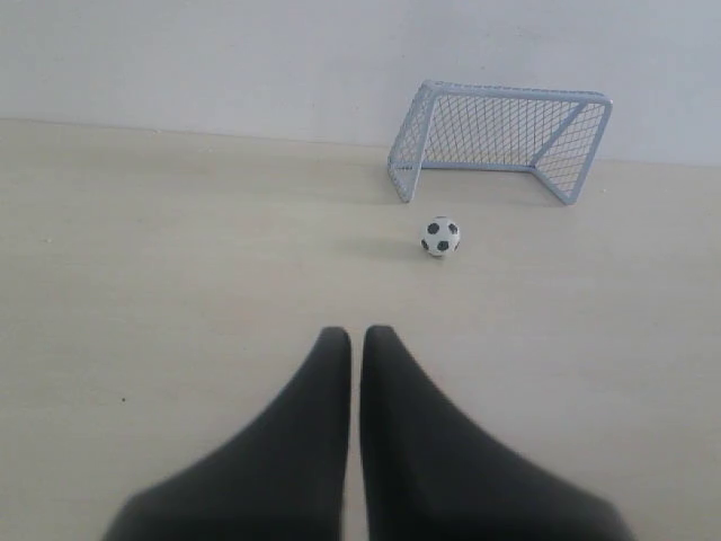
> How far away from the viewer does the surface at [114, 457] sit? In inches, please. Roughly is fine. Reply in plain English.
Roughly 12 in from the viewpoint.
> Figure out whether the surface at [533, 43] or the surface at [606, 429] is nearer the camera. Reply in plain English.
The surface at [606, 429], by the look of it.
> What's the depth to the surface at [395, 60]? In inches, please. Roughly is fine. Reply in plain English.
Roughly 26 in from the viewpoint.
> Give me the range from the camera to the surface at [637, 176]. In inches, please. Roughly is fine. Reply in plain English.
Approximately 29 in.
